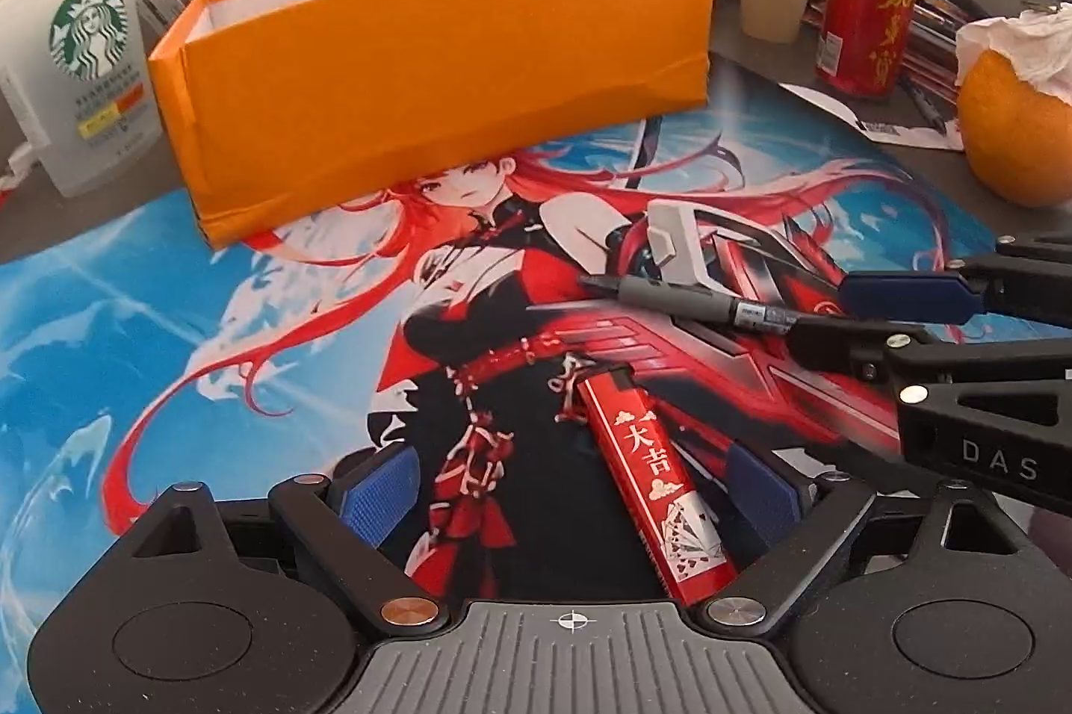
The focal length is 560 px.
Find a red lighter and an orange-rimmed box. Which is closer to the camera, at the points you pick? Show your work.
Red lighter: pixel (671, 517), depth ≈ 13.8 cm
Orange-rimmed box: pixel (314, 82), depth ≈ 20.4 cm
Depths: 13.8 < 20.4
Closer to the camera: red lighter
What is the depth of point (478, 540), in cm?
14.4
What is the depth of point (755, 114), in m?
0.316
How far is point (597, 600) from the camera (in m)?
0.129
